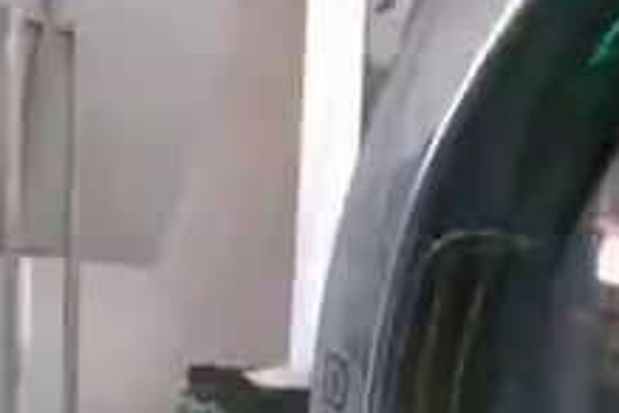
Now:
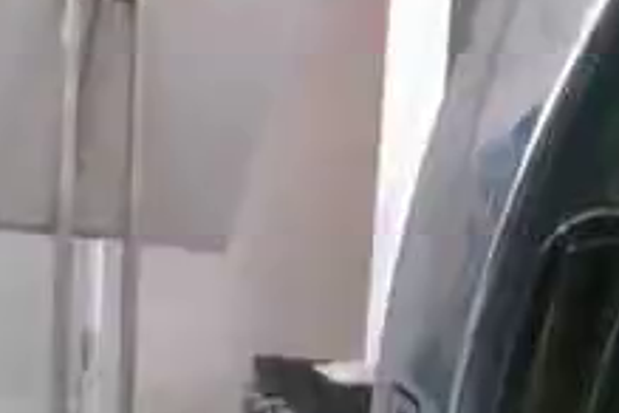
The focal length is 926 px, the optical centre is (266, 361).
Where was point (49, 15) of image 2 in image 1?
out of view
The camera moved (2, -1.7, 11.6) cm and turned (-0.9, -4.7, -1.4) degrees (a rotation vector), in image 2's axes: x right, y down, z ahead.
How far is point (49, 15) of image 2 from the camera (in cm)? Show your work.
Same point in image 1: out of view, so can't triangulate
Estimated depth ≈ 130.8 cm
